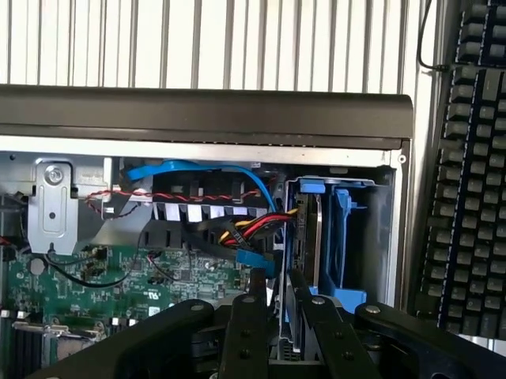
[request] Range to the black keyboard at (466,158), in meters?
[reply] approx. 0.326 meters
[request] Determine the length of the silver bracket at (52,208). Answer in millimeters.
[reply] approx. 83 millimeters
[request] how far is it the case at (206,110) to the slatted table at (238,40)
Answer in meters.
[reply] approx. 0.218 meters
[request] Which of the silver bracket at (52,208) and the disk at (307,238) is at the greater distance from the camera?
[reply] the silver bracket
